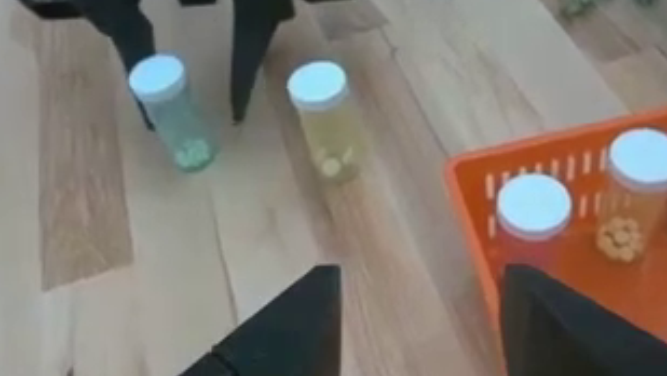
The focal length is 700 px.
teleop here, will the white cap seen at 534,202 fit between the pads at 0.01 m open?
no
